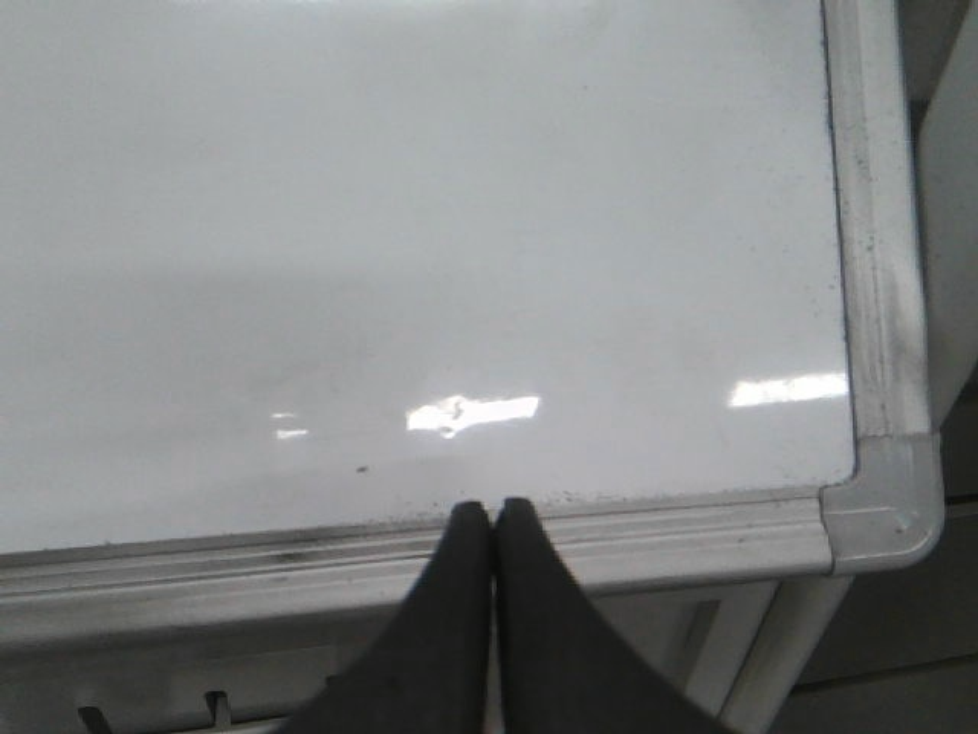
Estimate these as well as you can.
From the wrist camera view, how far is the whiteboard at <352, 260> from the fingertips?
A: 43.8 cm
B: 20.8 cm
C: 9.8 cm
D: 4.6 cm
C
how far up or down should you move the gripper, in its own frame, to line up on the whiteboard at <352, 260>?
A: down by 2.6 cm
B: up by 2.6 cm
B
